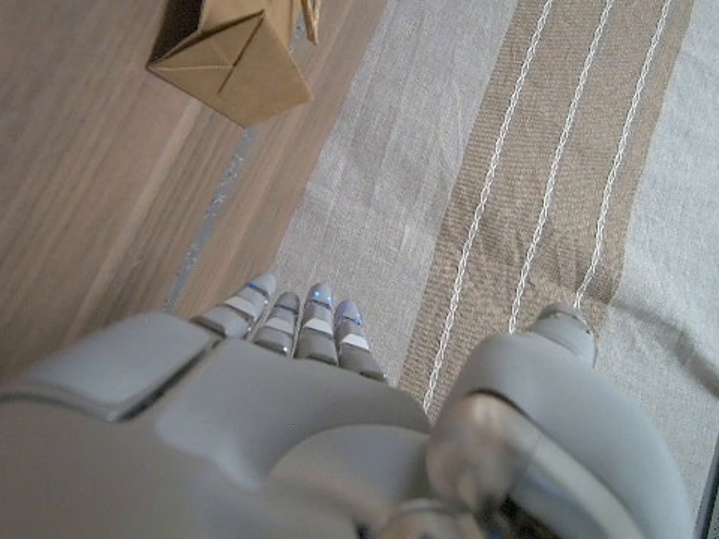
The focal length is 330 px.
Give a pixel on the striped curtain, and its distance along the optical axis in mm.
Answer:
(563, 178), 585 mm

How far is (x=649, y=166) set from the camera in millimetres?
601

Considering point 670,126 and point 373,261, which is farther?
point 670,126

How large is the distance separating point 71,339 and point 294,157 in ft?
1.015

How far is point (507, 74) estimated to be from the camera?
60.3 centimetres

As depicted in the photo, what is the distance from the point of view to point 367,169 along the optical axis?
0.569 metres

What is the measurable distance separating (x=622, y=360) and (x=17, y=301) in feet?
2.454

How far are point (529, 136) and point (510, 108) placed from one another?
0.059 metres

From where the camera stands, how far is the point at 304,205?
0.554 m

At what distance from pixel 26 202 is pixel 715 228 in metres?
0.919

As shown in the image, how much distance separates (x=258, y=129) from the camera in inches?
11.99

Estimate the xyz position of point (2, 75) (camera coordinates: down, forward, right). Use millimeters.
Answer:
(-55, 110, -111)

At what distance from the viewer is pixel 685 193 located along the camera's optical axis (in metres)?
0.600

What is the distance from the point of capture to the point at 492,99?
1.954ft

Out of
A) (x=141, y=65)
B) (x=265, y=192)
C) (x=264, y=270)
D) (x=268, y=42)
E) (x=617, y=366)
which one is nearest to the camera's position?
(x=141, y=65)

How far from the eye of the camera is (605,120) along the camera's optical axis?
1.985 ft

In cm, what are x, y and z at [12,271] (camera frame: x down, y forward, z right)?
(0.1, 13.7, -13.6)

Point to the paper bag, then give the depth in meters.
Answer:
(232, 54), 0.178 meters

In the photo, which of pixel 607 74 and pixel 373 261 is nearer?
pixel 373 261
